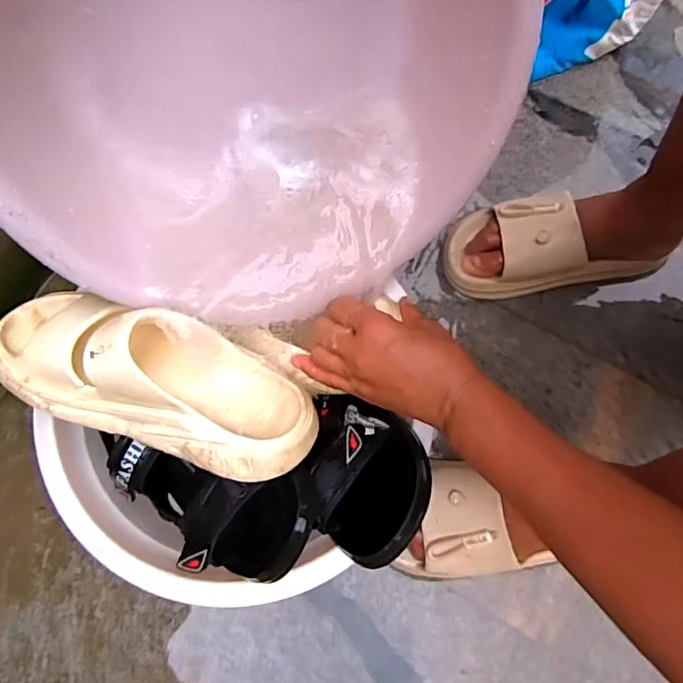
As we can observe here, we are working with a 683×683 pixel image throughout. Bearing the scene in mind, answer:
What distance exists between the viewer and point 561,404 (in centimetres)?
60.5

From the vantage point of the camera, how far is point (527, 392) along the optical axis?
0.606 meters

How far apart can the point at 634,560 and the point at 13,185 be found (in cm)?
42.3

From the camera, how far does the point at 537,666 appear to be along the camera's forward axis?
54.0cm

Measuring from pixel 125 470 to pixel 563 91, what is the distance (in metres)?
0.703

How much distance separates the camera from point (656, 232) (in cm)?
56.8

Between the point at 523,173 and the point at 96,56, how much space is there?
1.655 feet

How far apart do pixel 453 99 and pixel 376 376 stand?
10.08 inches

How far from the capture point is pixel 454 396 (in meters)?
0.392

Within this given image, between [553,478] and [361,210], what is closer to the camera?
[553,478]

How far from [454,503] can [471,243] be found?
290 millimetres

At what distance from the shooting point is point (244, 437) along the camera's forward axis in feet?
1.311

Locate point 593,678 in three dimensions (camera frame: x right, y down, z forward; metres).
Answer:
(0.239, 0.320, 0.538)

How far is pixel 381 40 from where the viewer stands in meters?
0.448

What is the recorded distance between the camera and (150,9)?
1.298 feet

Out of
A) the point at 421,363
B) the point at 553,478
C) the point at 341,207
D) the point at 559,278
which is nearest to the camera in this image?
the point at 553,478

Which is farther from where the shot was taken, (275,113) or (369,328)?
(275,113)

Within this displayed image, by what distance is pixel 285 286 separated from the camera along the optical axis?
450 millimetres

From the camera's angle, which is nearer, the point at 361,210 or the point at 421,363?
the point at 421,363

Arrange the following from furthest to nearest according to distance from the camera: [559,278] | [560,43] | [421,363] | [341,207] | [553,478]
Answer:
[560,43] > [559,278] > [341,207] > [421,363] > [553,478]

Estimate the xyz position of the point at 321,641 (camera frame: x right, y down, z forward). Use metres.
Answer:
(-0.021, 0.295, 0.544)

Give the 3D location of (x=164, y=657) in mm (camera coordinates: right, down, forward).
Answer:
(-174, 306, 526)

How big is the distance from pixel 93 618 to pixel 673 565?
51.4cm
